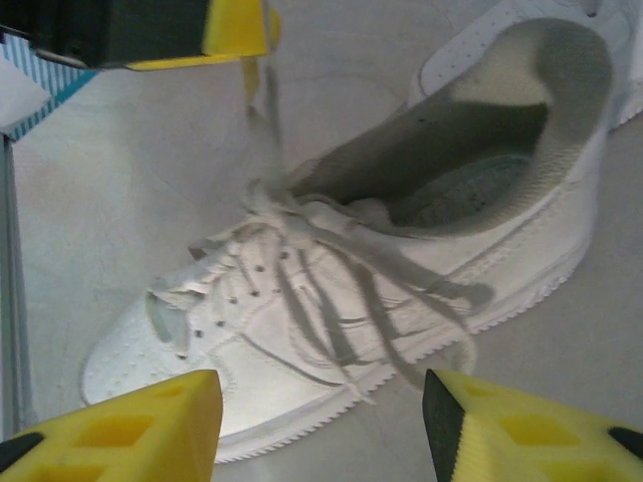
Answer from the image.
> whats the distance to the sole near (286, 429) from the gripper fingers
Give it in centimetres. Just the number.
11.4
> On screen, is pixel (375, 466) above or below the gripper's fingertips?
below
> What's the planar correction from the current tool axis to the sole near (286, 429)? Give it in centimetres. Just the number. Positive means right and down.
-1.6, 9.3
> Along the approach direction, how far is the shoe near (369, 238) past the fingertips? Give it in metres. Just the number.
0.052
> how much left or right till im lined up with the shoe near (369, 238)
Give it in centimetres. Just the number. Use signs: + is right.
1.6
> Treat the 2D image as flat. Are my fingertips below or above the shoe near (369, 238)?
below
